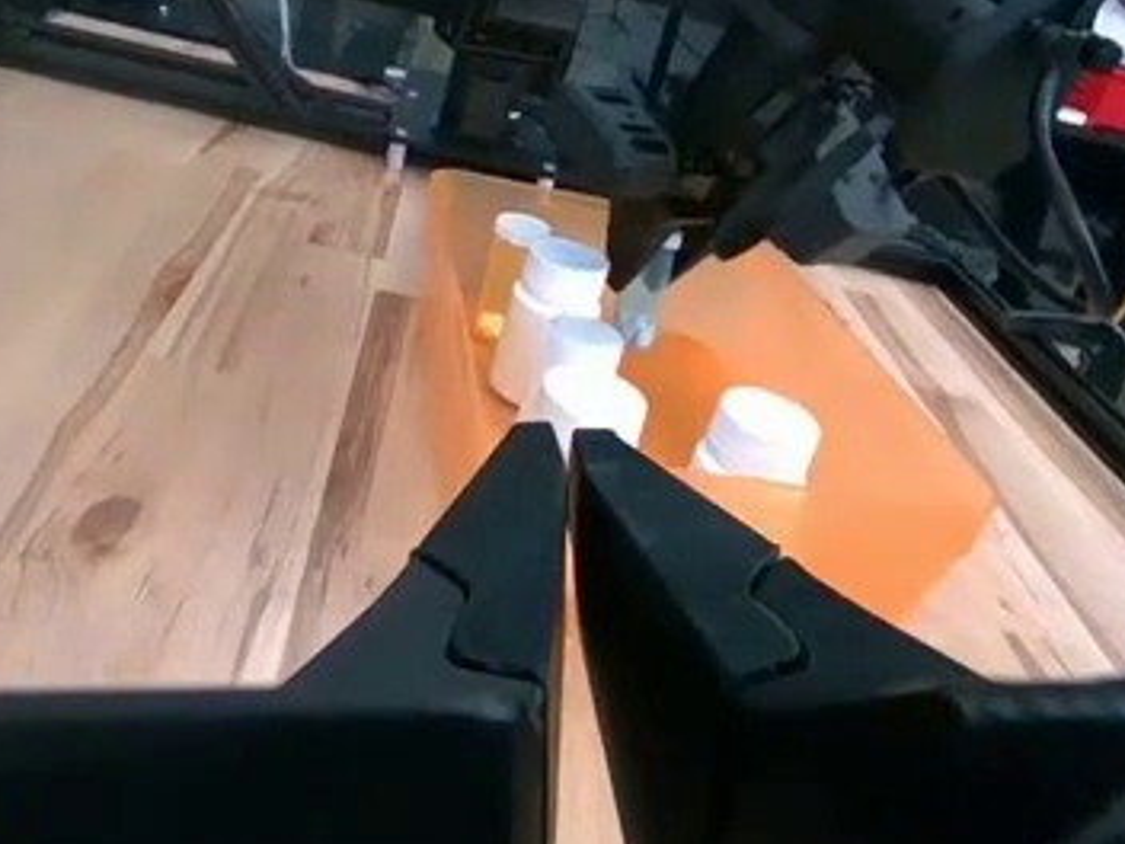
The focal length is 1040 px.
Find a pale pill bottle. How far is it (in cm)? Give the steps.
Location: (762, 442)
Edge pixels: (706, 428), (820, 443)
Span in the image = sqrt((820 - 706)^2 + (443 - 428)^2) = 115 px
Real span: about 3.8 cm
Distance from the camera = focal length * real span / span in the image = 1040 * 3.8 / 115 = 34.4 cm
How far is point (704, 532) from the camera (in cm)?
7.8
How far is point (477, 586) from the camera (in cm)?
6.9
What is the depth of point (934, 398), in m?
0.59
